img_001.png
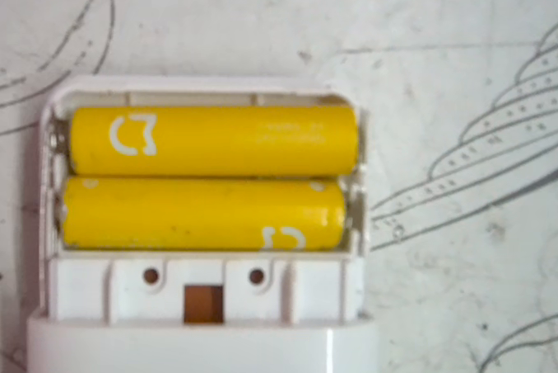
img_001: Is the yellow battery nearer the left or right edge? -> left
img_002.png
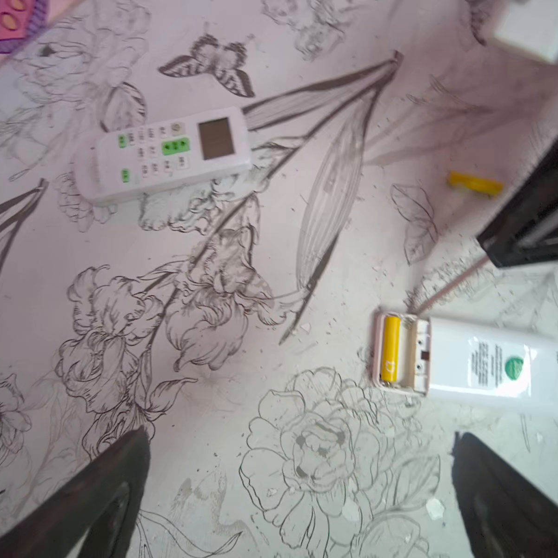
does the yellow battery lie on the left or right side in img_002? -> right
